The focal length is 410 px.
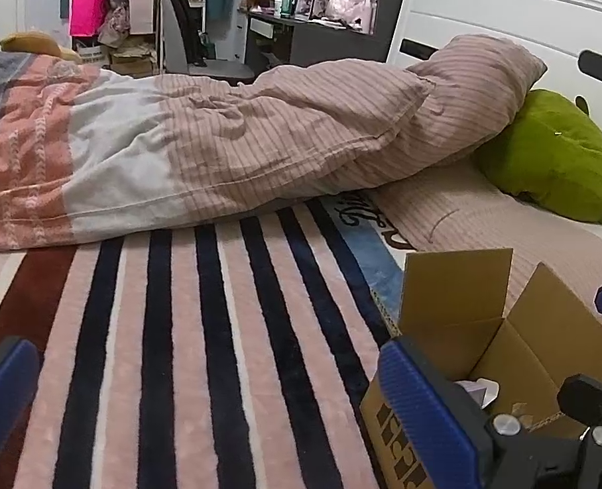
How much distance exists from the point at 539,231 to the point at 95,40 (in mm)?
2617

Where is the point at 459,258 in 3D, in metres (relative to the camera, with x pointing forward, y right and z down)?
(0.342, 0.142, 0.014)

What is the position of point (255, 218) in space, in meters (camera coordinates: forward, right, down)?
(0.670, -0.075, -0.043)

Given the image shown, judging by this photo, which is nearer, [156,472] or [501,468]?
[501,468]

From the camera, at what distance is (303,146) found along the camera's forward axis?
594 mm

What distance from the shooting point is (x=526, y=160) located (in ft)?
2.190

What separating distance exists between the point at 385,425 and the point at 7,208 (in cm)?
53.4

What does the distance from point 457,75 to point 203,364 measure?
60.2 cm

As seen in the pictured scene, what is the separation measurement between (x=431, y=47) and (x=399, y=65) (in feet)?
0.646

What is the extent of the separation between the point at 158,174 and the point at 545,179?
666 millimetres

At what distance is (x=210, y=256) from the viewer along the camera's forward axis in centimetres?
55.9

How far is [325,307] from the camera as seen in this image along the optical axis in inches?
20.15

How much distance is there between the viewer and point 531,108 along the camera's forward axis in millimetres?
678

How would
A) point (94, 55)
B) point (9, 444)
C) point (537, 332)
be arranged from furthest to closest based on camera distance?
point (94, 55) > point (537, 332) > point (9, 444)

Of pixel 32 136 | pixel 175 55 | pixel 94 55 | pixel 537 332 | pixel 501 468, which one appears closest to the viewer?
pixel 501 468

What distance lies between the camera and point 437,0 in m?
1.166

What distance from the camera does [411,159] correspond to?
0.670m

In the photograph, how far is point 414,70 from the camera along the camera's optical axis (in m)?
0.718

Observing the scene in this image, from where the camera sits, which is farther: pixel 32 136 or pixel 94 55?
pixel 94 55

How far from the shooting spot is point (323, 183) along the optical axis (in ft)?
2.211

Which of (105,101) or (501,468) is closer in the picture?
(501,468)

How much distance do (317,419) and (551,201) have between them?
0.590 metres

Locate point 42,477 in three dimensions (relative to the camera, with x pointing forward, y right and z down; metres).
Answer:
(0.241, -0.195, 0.197)
